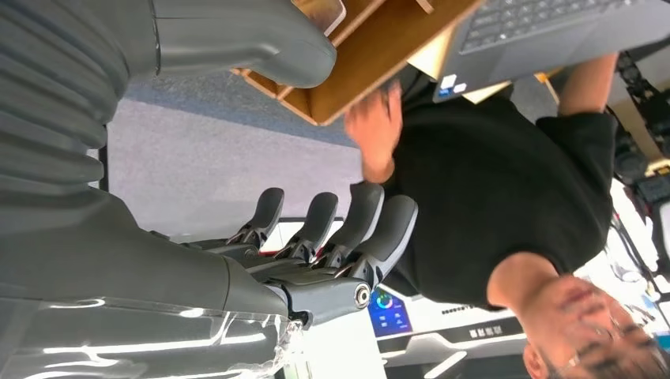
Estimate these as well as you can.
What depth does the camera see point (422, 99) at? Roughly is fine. roughly 73 centimeters
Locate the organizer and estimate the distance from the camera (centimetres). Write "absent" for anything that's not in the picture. (372, 59), 19 centimeters
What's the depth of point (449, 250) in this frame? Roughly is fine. roughly 63 centimeters
